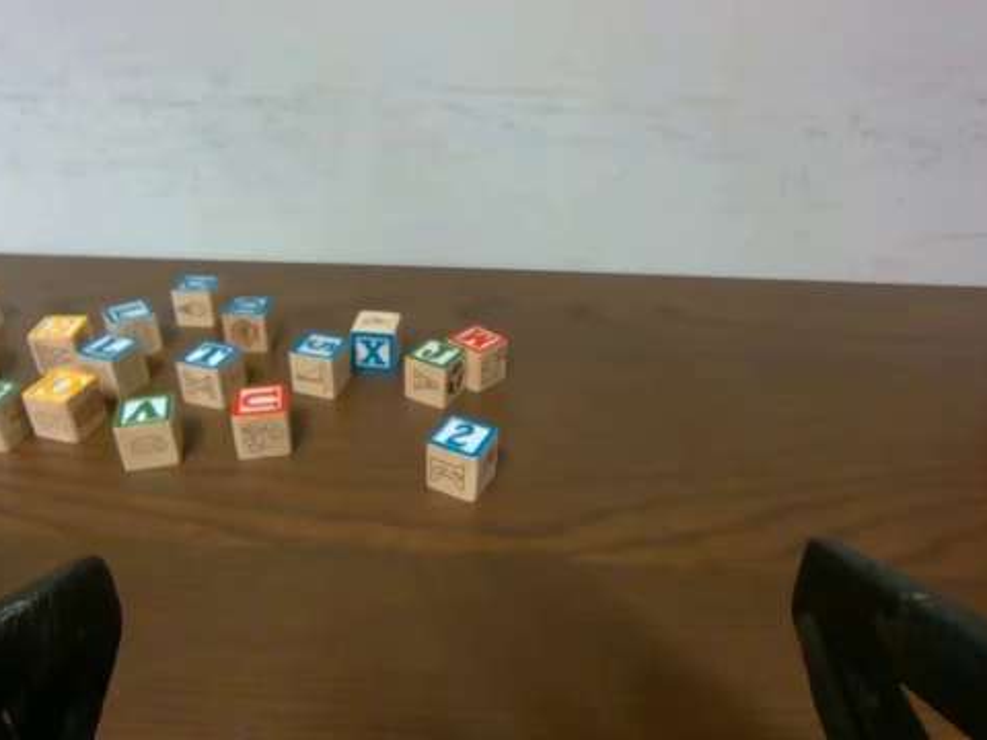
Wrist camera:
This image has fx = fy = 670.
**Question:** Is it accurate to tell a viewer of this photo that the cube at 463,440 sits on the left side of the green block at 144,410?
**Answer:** No.

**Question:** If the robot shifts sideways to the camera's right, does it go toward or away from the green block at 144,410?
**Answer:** Away from.

